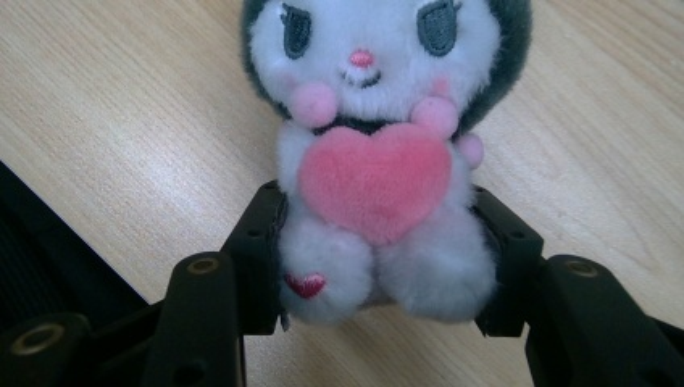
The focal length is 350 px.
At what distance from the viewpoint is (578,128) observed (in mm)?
129

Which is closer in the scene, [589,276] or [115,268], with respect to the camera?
[589,276]

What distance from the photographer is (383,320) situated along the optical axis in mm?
126

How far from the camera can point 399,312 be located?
12.6 centimetres

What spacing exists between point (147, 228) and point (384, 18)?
111 millimetres

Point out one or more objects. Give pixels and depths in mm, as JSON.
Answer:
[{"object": "plush toy", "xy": [375, 162], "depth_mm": 62}]

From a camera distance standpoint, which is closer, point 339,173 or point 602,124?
point 339,173

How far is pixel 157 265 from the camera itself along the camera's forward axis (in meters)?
0.13

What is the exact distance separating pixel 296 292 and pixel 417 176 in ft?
0.11

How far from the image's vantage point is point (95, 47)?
13.1 centimetres

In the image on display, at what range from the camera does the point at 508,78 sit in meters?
0.07

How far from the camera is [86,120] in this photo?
0.425 feet

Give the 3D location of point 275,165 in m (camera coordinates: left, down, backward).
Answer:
(0.024, -0.010, -0.128)

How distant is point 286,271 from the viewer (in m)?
0.07

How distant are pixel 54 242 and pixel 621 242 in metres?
0.21

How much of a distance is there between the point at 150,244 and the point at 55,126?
5.7cm

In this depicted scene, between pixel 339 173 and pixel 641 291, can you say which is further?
pixel 641 291

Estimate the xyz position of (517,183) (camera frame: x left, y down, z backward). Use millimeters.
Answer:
(-65, -4, -128)
